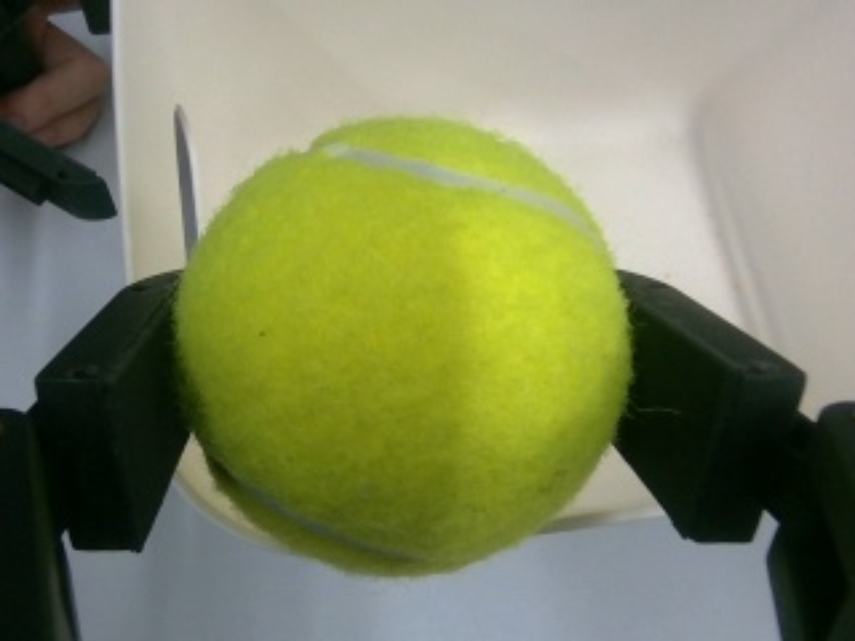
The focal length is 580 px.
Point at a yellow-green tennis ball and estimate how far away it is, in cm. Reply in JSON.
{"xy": [402, 332], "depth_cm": 6.8}
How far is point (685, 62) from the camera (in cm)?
26.4
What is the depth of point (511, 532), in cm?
7.6
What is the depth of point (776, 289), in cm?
25.6
